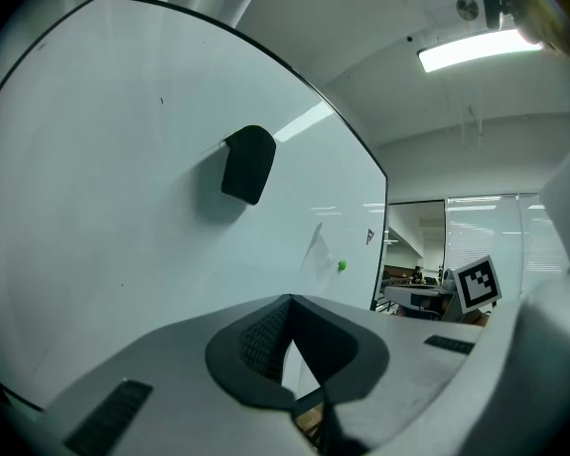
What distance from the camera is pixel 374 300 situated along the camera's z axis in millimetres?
546

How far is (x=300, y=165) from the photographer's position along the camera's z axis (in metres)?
0.285

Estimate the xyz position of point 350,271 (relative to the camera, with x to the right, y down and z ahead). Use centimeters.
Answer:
(19.1, 13.1, 41.2)

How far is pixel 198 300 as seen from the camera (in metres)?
0.185

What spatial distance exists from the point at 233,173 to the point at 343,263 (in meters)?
0.337

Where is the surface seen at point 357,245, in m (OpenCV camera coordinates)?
(0.227, 0.057, 0.435)

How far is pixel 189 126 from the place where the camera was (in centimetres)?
16.5

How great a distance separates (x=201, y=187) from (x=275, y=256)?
161mm

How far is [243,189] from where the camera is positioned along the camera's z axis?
18.6cm

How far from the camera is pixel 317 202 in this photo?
1.040 feet

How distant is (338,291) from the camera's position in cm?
37.9

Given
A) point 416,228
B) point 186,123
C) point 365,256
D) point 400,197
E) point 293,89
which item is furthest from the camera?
point 416,228

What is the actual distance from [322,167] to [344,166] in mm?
102

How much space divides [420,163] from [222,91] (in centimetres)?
319.7

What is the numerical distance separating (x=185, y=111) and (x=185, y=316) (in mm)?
287

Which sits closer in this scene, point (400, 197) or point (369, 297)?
point (369, 297)

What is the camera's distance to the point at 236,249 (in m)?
0.218

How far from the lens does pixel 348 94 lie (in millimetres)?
1625

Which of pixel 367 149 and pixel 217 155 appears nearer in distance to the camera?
pixel 217 155

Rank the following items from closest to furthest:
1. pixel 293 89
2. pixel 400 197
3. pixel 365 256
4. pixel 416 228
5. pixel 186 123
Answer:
1. pixel 186 123
2. pixel 293 89
3. pixel 365 256
4. pixel 400 197
5. pixel 416 228

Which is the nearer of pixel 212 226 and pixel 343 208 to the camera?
pixel 212 226

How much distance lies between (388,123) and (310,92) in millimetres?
2786

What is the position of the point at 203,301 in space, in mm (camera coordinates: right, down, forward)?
(-117, 105, 189)
